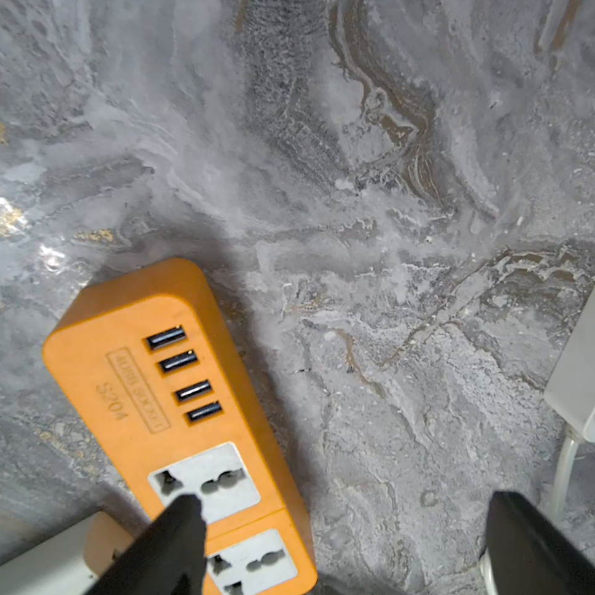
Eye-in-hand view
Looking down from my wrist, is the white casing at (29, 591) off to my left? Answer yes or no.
Yes.
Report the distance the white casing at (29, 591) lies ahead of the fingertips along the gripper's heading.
36 millimetres.
